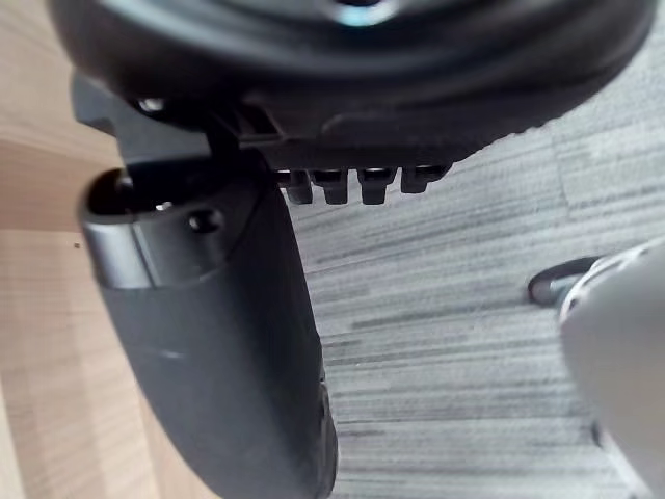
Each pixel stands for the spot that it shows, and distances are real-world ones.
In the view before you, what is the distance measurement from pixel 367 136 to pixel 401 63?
1.8 cm

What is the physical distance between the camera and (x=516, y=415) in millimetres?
528

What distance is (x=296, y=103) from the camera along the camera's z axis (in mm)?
48

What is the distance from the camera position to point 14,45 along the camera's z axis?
0.811ft

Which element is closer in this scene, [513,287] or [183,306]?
[183,306]

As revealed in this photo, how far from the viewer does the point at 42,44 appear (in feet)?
0.844

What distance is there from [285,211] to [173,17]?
0.127 feet

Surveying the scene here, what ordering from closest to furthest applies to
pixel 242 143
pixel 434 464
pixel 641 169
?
1. pixel 242 143
2. pixel 641 169
3. pixel 434 464

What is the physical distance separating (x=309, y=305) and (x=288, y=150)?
39 millimetres

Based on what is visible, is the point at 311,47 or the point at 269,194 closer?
the point at 311,47

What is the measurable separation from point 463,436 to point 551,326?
0.805 feet

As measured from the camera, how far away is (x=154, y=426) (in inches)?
26.68

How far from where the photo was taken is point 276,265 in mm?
61

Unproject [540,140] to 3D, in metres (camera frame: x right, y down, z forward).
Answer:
(0.331, -0.186, 0.513)

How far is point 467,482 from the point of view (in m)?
0.557

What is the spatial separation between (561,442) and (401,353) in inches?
11.20

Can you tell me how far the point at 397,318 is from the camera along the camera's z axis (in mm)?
600

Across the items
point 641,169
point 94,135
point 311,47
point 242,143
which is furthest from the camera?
point 641,169

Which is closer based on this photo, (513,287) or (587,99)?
(587,99)

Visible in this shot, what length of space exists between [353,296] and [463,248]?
0.748 ft

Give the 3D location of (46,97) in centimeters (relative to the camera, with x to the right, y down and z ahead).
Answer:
(-29.6, -15.9, 30.8)

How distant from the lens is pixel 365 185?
0.367ft

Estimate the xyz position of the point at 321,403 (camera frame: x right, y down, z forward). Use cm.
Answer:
(-0.5, 3.9, 8.1)
